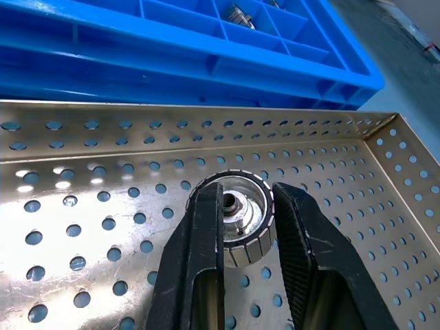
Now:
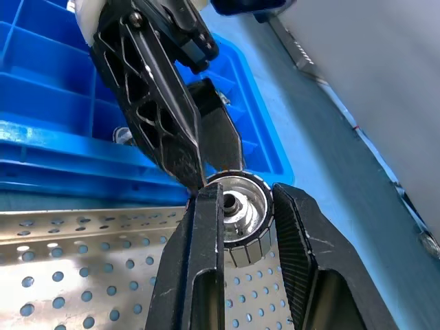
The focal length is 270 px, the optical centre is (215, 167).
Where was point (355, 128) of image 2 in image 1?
[427, 49]
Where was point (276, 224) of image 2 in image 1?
on the gripper
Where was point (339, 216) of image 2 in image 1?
[427, 139]
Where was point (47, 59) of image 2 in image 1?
out of view
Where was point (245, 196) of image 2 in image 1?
moved
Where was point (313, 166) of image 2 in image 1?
[386, 87]
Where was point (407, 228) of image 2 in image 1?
out of view
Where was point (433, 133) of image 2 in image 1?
out of view
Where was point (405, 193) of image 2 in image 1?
out of view
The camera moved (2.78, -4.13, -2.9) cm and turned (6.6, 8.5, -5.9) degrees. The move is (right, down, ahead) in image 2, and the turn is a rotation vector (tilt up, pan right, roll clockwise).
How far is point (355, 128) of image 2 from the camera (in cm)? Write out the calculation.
Match in image 1: (427, 49)
Lens distortion: too large to triangulate
Estimated depth ~ 65.6 cm
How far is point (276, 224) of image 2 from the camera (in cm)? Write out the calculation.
Match in image 1: it moves with the camera, so can't triangulate
Estimated depth ~ 9.2 cm
